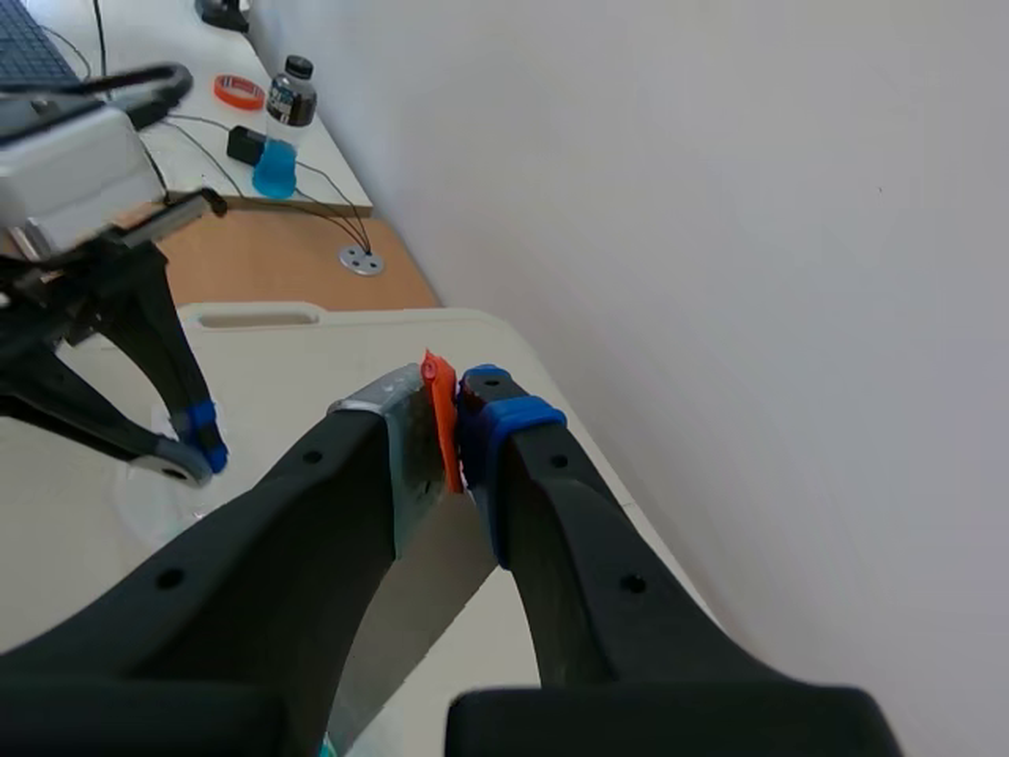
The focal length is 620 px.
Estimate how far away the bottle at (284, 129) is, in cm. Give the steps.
True span ≈ 22.7 cm
Endpoints: (268, 197), (303, 57)
Apparent span = √((303 - 268)² + (197 - 57)²) = 144 px
Distance = focal length × true span / apparent span = 620 × 22.7 / 144 = 97.7 cm
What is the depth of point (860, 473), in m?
0.559
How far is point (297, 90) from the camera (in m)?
0.899
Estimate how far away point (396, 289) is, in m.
1.004
